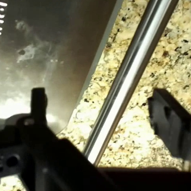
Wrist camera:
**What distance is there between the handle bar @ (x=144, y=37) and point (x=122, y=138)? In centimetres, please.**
33.3 cm

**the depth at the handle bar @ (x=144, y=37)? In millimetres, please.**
252 mm

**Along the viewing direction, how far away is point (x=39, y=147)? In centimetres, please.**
9.8 cm

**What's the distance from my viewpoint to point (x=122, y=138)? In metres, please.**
0.559 m

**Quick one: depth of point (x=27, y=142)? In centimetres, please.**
10.8 cm

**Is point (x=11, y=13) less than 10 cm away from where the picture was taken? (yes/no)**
no

